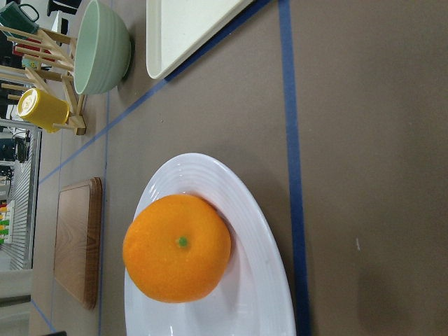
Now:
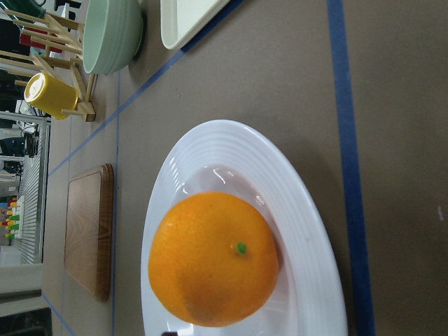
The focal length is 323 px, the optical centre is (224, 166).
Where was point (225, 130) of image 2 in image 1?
[195, 163]
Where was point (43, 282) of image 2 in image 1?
[33, 288]
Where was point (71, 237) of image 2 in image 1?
[61, 246]
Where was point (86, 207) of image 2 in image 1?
[75, 218]
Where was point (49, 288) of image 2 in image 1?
[38, 293]
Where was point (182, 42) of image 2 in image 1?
[165, 73]
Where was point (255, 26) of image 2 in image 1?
[226, 68]
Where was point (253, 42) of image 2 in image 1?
[225, 82]
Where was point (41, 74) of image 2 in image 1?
[34, 90]
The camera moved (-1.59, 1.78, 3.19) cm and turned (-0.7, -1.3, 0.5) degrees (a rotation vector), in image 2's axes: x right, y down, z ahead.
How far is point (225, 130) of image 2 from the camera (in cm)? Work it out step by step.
In image 1: (195, 163)
Lens distortion: small
Corrected for the turn = (195, 163) rotated by (0.7, 1.3, -0.5) degrees = (202, 159)
Parallax in y = 159 - 130 = 29 px
Pixels from centre = 159 - 166 = -7 px
Depth = (focal length · move down - pixels from centre · move ahead) / parallax = (323 · 1.78 - (-7) · 3.19) / 29 = (574.94 - (-22.33)) / 29 = 597.27 / 29 = 20.6 cm
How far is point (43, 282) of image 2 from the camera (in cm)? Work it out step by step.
In image 1: (33, 288)
Lens distortion: small
Corrected for the turn = (33, 288) rotated by (0.7, 1.3, -0.5) degrees = (45, 284)
Parallax in x = 45 - 43 = 2 px, too small to triangulate
Depth ≈ 105.5 cm
